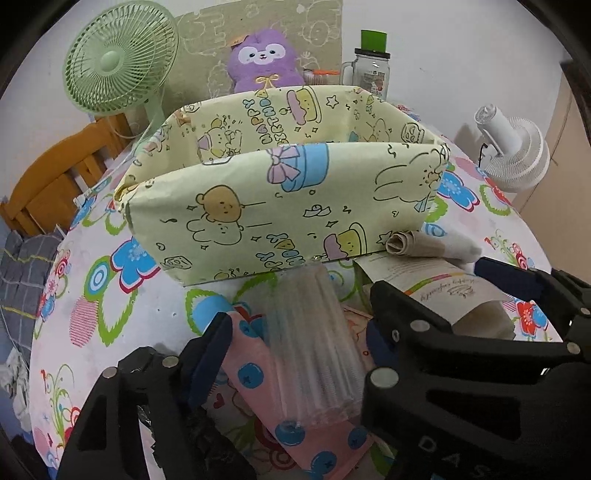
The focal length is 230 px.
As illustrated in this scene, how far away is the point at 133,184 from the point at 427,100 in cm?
73.4

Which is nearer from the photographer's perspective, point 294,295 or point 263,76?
point 294,295

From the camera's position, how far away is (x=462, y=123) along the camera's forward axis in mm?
516

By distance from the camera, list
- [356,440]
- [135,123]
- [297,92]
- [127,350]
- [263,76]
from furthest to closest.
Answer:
[135,123]
[263,76]
[297,92]
[127,350]
[356,440]

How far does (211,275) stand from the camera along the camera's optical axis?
0.507ft

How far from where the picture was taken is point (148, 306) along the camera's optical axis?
15.8cm

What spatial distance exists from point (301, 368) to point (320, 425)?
0.035m

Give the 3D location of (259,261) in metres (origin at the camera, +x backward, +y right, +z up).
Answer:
(-0.151, -0.025, -0.002)

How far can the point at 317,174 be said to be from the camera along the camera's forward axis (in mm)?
99

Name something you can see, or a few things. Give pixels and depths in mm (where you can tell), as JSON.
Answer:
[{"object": "yellow cartoon-print box", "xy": [281, 192], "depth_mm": 103}, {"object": "wooden chair", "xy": [55, 177]}, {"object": "pink blueberry-print pouch", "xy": [259, 373], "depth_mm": 111}]

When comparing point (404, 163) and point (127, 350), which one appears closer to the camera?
point (404, 163)

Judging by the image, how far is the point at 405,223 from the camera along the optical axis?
0.147 metres

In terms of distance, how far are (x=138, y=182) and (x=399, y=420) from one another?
16.1 centimetres

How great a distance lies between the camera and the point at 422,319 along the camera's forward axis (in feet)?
0.241

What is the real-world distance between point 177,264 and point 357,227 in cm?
12.0

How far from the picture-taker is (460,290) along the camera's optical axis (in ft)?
0.295

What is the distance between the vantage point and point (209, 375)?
7.8 centimetres

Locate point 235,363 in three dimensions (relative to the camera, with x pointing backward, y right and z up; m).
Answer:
(-0.112, -0.035, -0.058)
